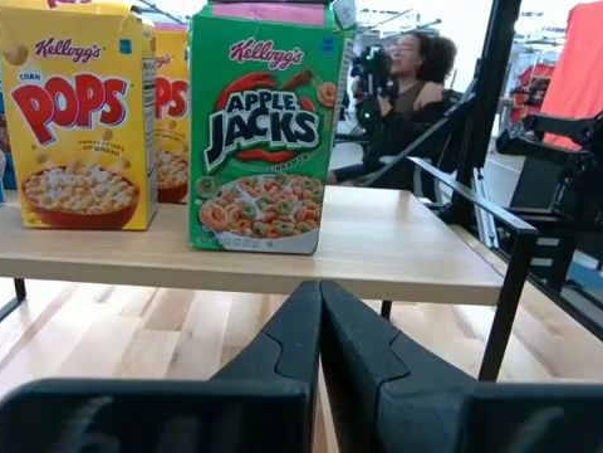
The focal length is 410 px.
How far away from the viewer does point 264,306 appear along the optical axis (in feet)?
1.495

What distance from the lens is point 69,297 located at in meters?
0.438

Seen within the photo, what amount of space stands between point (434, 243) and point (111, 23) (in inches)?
9.05

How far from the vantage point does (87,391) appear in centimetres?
3.4

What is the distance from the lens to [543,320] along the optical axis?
47.6 cm

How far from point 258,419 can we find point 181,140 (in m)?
0.282

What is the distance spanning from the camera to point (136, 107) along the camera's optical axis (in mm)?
224

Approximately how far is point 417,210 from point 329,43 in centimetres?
18.5

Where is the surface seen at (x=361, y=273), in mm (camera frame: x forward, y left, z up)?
(222, -32, -25)

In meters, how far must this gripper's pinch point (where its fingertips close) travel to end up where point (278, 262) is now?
0.117

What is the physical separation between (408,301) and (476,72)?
628 mm

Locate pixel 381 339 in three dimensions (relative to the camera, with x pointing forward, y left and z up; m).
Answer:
(0.072, -0.014, -0.020)

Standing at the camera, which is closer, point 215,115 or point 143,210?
point 215,115

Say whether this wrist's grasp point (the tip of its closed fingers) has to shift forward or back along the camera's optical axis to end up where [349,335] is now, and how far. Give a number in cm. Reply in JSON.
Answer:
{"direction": "back", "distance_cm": 3.4}

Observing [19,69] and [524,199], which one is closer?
[19,69]

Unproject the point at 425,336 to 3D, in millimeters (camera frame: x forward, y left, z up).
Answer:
(426, -128, -114)

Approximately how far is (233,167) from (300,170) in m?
0.036

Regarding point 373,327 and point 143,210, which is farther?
point 143,210

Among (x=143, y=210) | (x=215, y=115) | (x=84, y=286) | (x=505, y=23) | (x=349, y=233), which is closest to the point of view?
(x=215, y=115)

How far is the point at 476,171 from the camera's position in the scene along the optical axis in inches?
29.85

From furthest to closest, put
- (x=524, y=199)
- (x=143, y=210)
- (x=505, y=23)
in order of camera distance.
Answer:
1. (x=524, y=199)
2. (x=505, y=23)
3. (x=143, y=210)

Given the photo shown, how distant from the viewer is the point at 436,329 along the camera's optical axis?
443mm

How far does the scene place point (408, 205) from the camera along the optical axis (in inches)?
14.02

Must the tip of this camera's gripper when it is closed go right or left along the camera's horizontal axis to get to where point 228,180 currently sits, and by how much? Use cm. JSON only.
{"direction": "left", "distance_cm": 4.5}

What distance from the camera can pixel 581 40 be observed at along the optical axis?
10.165 ft

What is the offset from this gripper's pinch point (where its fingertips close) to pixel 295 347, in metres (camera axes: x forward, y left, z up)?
(-0.042, 0.007, 0.000)

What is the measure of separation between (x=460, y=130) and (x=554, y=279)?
372 millimetres
